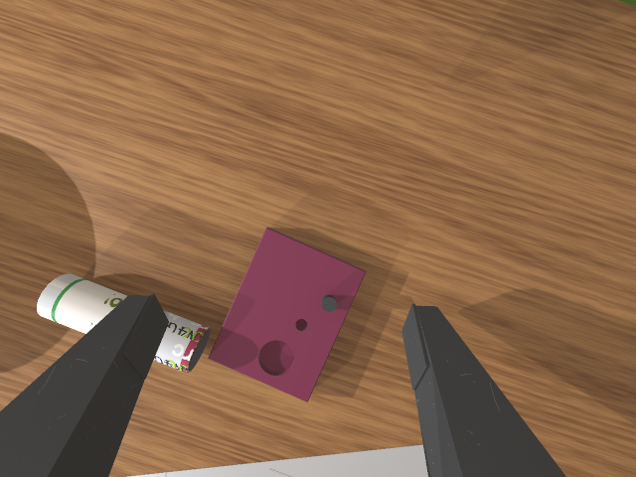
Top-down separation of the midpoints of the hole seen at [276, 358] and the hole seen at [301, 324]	0.019 metres
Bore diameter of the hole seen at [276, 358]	0.016 metres
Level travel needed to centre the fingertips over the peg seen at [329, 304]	0.017 metres
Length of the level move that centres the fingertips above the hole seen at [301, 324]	0.017 metres
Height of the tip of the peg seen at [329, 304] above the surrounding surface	0.006 metres
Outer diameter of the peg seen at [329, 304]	0.007 metres
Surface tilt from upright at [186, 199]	90 degrees
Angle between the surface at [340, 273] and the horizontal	0 degrees
